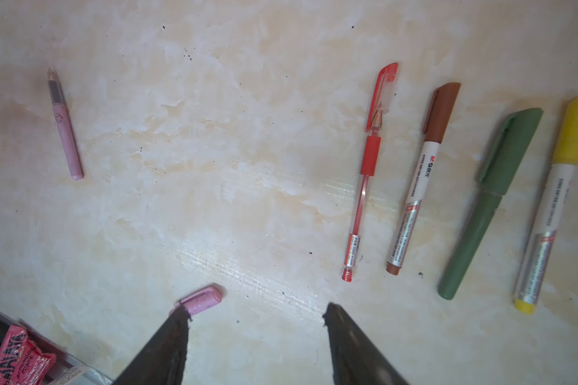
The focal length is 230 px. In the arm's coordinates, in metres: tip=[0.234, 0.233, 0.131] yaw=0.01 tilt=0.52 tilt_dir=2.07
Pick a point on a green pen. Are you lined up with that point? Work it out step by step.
Green pen: pixel (507, 150)
Going straight down, the gripper lands at: (288, 244)
Error right in the picture ~ 0.155 m
Error up in the picture ~ 0.072 m
Picture right, in the arm's axes = (cos(yaw), sin(yaw)) = (cos(0.01), sin(0.01)) = (1.000, 0.010)
Picture up, in the arm's axes = (-sin(yaw), cos(yaw)) = (-0.010, 1.000)
Move = error right * picture right + error up * picture up = 0.155 * (1.000, 0.010) + 0.072 * (-0.010, 1.000) = (0.154, 0.074) m
Goal = tip + move = (0.234, 0.233) + (0.154, 0.074) = (0.388, 0.307) m
Distance to move = sqrt(0.154**2 + 0.074**2) = 0.171 m
Lined up (within 0.02 m)? 0.171 >= 0.02, so no
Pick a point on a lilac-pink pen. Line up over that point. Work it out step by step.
Lilac-pink pen: pixel (61, 115)
Going straight down, the gripper lands at: (288, 244)
Error right in the picture ~ -0.256 m
Error up in the picture ~ 0.126 m
Picture right, in the arm's axes = (cos(yaw), sin(yaw)) = (cos(0.01), sin(0.01)) = (1.000, 0.010)
Picture up, in the arm's axes = (-sin(yaw), cos(yaw)) = (-0.010, 1.000)
Move = error right * picture right + error up * picture up = -0.256 * (1.000, 0.010) + 0.126 * (-0.010, 1.000) = (-0.257, 0.123) m
Goal = tip + move = (0.234, 0.233) + (-0.257, 0.123) = (-0.023, 0.356) m
Distance to move = sqrt((-0.257)**2 + 0.123**2) = 0.285 m
Already lined up (within 0.02 m)? 0.285 >= 0.02, so no
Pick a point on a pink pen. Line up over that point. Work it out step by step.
Pink pen: pixel (384, 88)
Going straight down, the gripper lands at: (288, 244)
Error right in the picture ~ 0.078 m
Error up in the picture ~ 0.124 m
Picture right, in the arm's axes = (cos(yaw), sin(yaw)) = (cos(0.01), sin(0.01)) = (1.000, 0.010)
Picture up, in the arm's axes = (-sin(yaw), cos(yaw)) = (-0.010, 1.000)
Move = error right * picture right + error up * picture up = 0.078 * (1.000, 0.010) + 0.124 * (-0.010, 1.000) = (0.077, 0.125) m
Goal = tip + move = (0.234, 0.233) + (0.077, 0.125) = (0.311, 0.358) m
Distance to move = sqrt(0.077**2 + 0.125**2) = 0.147 m
Already lined up (within 0.02 m)? 0.147 >= 0.02, so no
